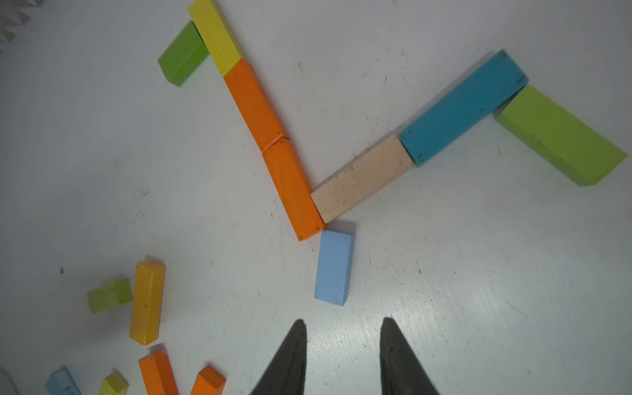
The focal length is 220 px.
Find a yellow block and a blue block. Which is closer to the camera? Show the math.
Yellow block: pixel (207, 17), depth ≈ 23.0 cm
Blue block: pixel (499, 78), depth ≈ 15.5 cm
Depths: 15.5 < 23.0
Closer: blue block
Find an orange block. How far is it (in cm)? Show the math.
Location: (286, 170)
Opposite edges: (274, 144), (313, 234)
Size in the image = √((313 - 274)² + (234 - 144)²) = 98 px
Real size ≈ 8.6 cm
Distance = focal length × real size / size in the image = 220 × 8.6 / 98 = 19.3 cm
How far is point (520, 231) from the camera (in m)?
0.161
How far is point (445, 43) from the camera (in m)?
0.177
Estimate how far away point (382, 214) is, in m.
0.191
